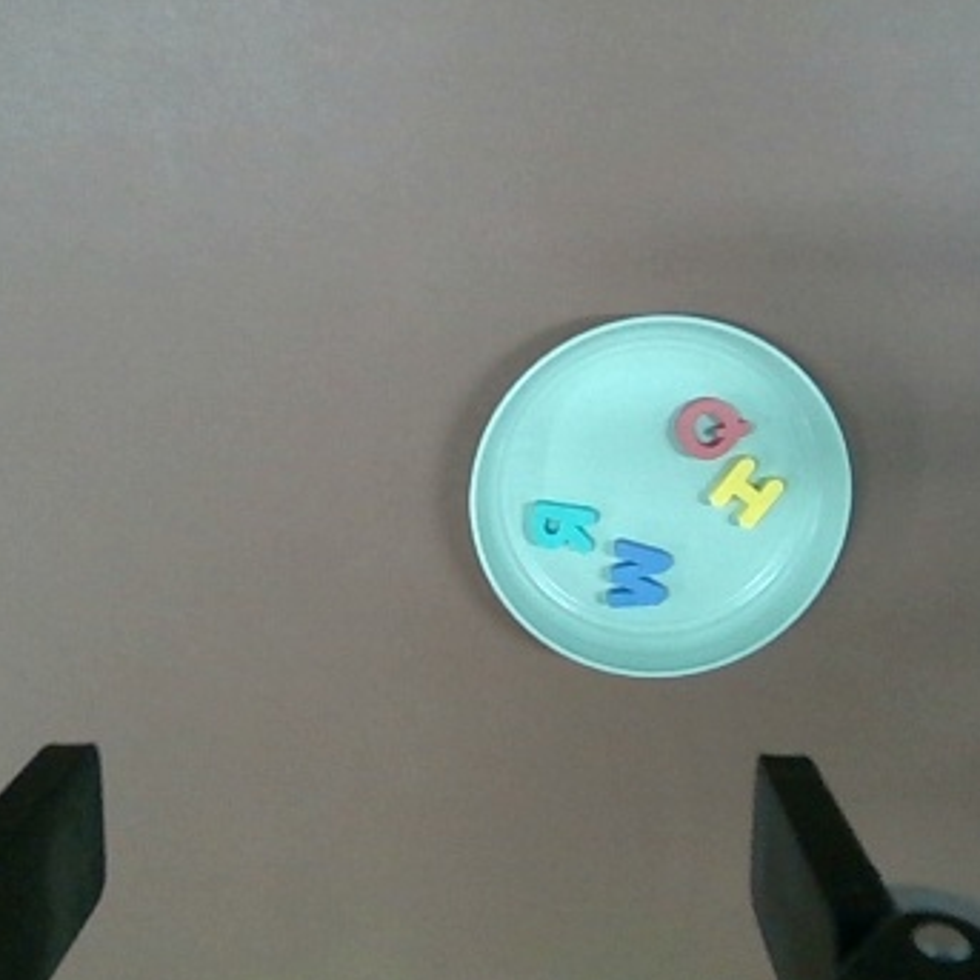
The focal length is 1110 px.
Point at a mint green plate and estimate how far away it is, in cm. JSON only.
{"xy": [615, 550], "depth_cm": 60.9}
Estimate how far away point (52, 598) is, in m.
0.62
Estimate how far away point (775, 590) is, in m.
0.60
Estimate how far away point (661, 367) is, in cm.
58.7
